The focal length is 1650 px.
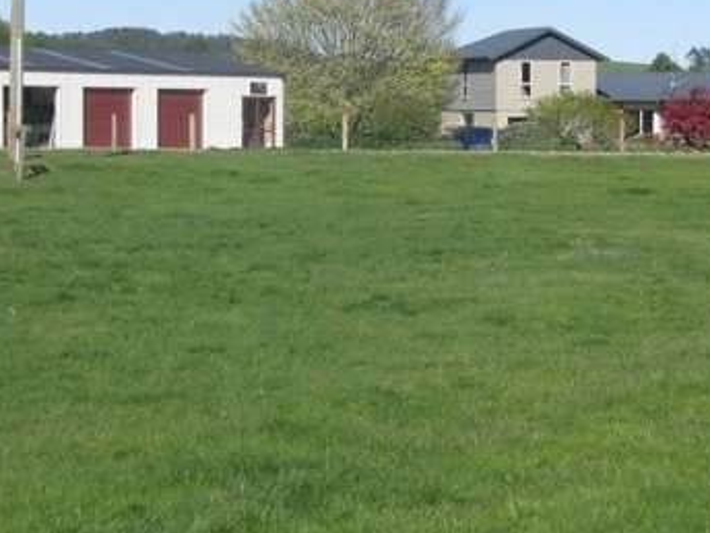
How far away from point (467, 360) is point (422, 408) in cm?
186

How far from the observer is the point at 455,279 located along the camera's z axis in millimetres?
16712

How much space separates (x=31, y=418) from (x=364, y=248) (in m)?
10.3

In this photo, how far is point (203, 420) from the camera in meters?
9.48

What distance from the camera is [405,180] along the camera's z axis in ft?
104

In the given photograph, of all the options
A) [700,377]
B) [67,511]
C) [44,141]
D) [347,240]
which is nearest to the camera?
[67,511]

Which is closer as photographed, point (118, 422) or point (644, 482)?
point (644, 482)

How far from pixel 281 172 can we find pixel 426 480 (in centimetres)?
2488

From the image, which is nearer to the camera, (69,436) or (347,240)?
(69,436)

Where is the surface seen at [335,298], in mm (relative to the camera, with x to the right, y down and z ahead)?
(-178, 289, 15005)

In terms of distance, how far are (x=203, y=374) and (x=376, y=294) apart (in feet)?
14.7

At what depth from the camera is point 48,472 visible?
8.17 m

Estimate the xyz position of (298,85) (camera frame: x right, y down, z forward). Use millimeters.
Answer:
(-2679, -8521, 77655)

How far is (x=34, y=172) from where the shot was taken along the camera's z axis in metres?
31.9

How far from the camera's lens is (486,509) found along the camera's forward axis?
24.9ft

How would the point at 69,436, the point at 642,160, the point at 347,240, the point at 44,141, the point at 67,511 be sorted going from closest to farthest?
the point at 67,511, the point at 69,436, the point at 347,240, the point at 642,160, the point at 44,141

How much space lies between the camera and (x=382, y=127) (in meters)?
66.8

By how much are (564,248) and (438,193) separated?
9.07 metres

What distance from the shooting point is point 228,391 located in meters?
10.4

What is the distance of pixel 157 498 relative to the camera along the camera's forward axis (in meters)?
7.65

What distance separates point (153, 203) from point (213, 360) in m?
14.7

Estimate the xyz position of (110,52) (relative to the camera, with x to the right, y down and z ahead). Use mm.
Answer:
(-9942, -8679, 66774)

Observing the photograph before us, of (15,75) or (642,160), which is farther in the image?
(642,160)
